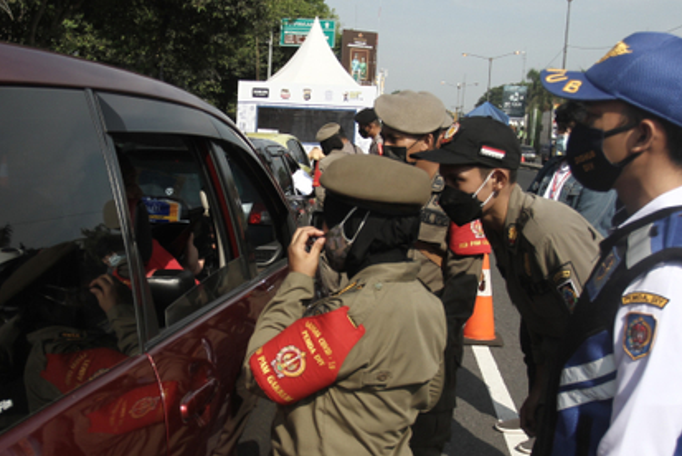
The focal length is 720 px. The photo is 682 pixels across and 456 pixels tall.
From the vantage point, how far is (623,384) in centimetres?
130

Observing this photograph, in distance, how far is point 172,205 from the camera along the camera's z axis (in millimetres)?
3222

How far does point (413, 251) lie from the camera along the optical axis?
3.26m

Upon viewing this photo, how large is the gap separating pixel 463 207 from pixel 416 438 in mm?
1004

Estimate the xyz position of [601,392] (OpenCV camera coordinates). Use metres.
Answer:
(0.49, 0.31, 1.39)

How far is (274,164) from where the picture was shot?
936 centimetres

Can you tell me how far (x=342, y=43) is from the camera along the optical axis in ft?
233

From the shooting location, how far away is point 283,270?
2.95m

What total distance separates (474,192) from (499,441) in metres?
2.09

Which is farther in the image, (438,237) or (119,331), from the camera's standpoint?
(438,237)

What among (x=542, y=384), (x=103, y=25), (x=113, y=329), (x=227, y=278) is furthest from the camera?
(x=103, y=25)

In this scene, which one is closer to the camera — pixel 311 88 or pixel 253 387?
pixel 253 387

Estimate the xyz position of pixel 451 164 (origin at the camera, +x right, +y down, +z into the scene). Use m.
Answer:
(0.41, -0.24, 2.79)

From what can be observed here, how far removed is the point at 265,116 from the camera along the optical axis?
2040cm

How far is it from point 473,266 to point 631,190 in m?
1.67

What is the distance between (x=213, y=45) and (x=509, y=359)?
14.9 m

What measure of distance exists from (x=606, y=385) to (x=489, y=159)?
1476 mm

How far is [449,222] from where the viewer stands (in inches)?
125

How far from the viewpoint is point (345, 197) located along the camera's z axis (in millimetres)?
1889

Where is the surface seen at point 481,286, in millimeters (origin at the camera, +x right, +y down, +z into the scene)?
(791, 337, 4171)

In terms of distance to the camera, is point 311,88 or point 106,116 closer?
point 106,116

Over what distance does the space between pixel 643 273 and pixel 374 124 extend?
4890 millimetres

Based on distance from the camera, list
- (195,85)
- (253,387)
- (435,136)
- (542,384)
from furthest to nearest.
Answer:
(195,85) > (435,136) > (542,384) > (253,387)
